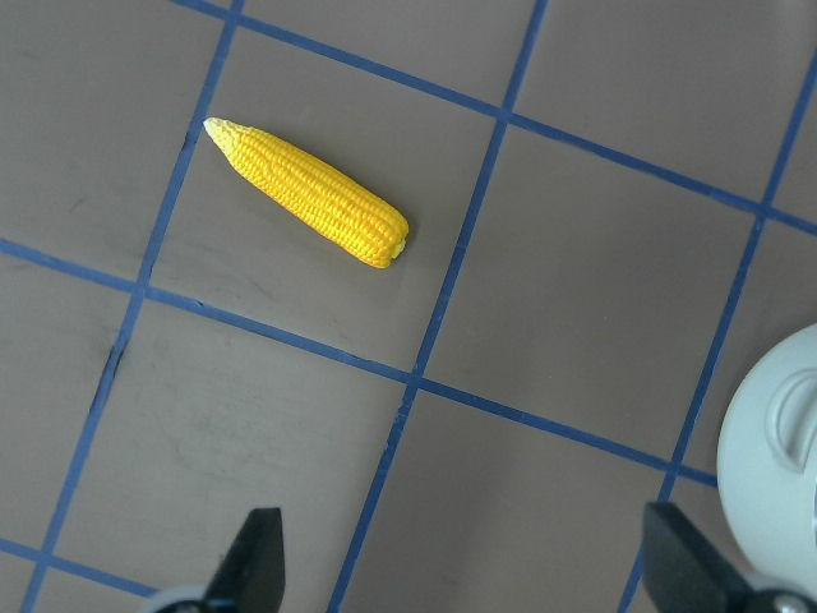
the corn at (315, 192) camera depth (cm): 45
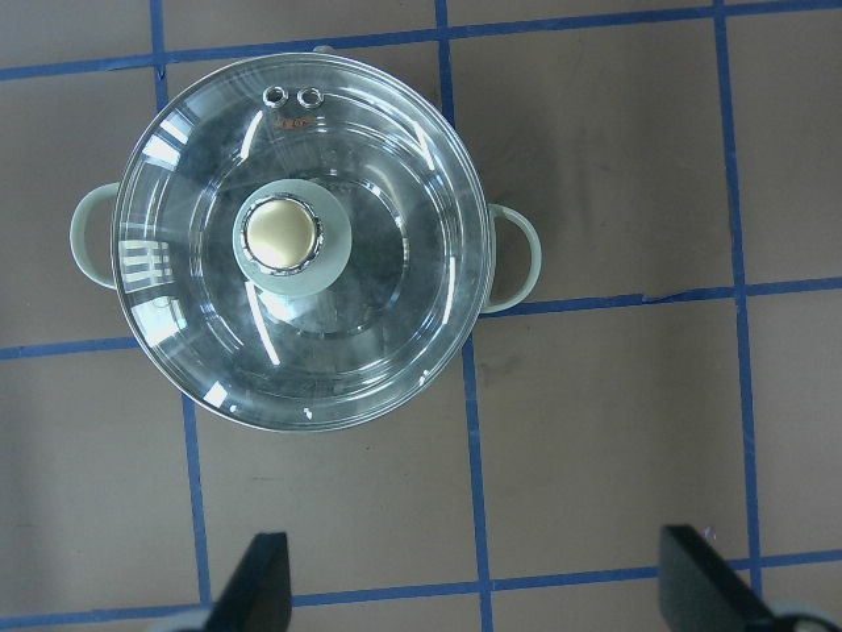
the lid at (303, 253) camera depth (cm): 33
